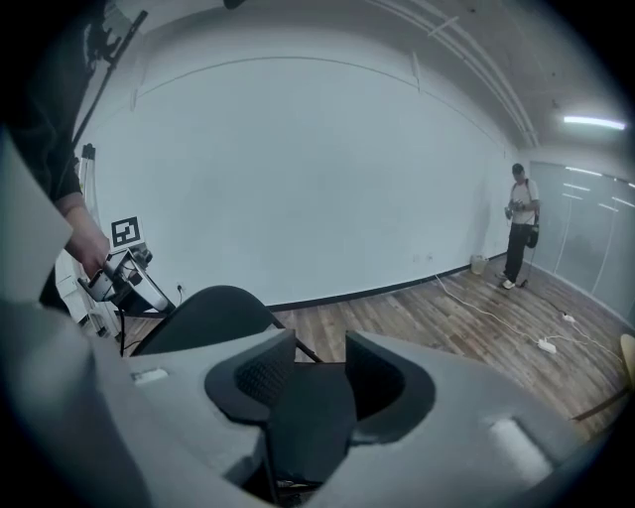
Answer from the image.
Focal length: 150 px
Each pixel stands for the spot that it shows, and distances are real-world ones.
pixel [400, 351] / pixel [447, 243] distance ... 83 in.
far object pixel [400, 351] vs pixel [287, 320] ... Pixel [287, 320].
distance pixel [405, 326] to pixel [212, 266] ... 64 in.
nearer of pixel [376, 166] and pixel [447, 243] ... Pixel [376, 166].
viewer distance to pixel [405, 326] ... 42 in.
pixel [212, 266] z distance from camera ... 42 in.
